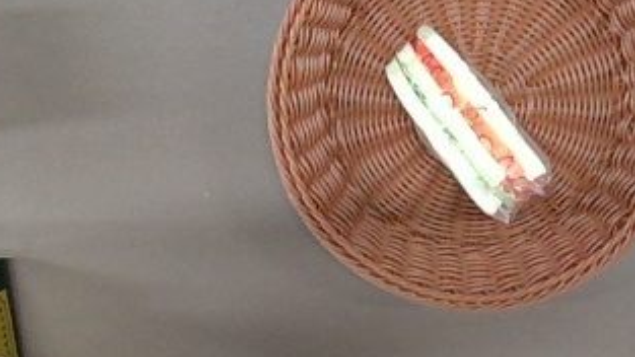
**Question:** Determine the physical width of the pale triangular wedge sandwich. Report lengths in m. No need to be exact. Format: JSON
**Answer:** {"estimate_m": 0.05}

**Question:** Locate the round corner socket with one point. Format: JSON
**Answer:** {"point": null}

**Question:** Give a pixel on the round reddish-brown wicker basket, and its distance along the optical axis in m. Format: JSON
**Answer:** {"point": [356, 195], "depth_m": 0.60}

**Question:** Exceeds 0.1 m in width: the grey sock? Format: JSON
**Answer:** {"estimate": null}

